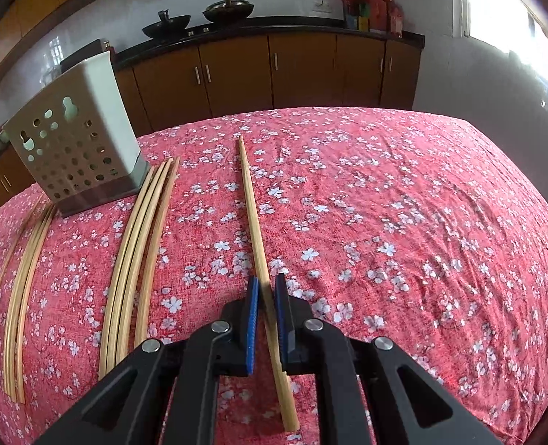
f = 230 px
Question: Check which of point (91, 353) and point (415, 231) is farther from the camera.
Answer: Point (415, 231) is more distant.

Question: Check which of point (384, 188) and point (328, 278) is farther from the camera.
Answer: Point (384, 188) is more distant.

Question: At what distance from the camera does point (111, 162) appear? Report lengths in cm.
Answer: Looks like 16.5 cm.

